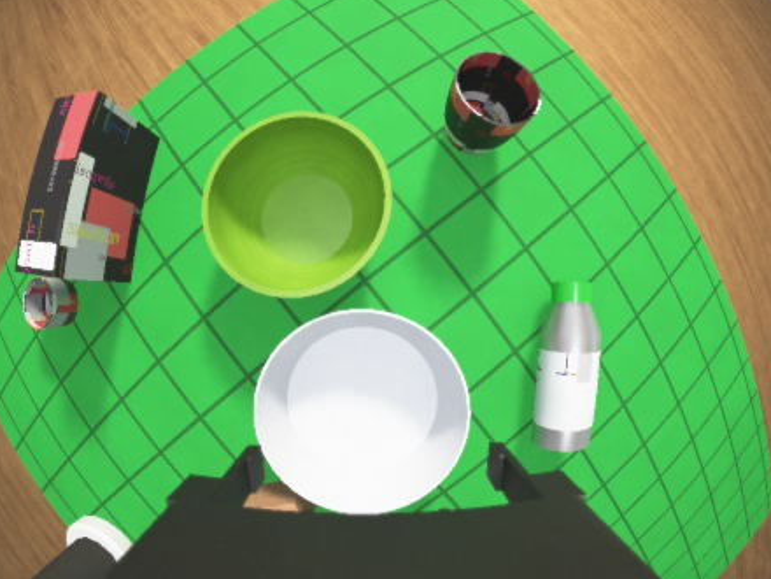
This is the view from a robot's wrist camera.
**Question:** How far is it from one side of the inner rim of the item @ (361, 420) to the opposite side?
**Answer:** 0.127 m

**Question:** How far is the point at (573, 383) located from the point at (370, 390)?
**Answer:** 0.136 m

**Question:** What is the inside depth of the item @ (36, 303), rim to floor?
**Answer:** 0.027 m

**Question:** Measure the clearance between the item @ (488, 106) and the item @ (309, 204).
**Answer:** 0.055 m

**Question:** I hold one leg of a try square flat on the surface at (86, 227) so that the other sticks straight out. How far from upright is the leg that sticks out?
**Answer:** 90 deg

